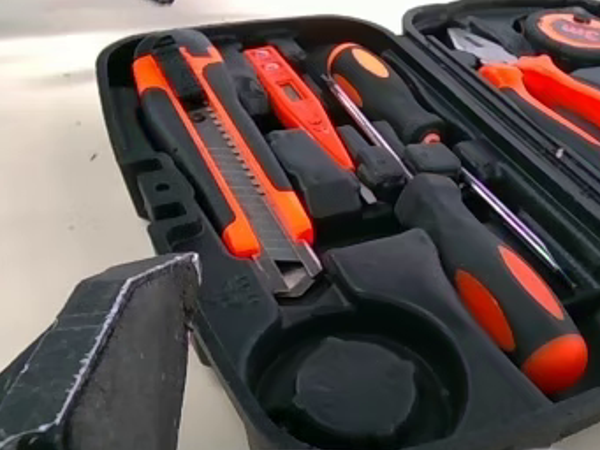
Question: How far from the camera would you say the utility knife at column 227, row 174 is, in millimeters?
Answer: roughly 244mm

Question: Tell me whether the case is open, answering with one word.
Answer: Yes

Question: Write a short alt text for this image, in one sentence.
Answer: Open toolkit with orange and black hand tools in a molded black case.

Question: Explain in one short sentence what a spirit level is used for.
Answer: A spirit level is used to check whether a surface is horizontal or vertical.

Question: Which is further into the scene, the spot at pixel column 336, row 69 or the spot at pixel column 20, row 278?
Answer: the spot at pixel column 336, row 69

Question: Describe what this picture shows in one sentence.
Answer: An open black case on a pale surface holds orange and black hand tools, with part of a dark gripper visible at the lower left.

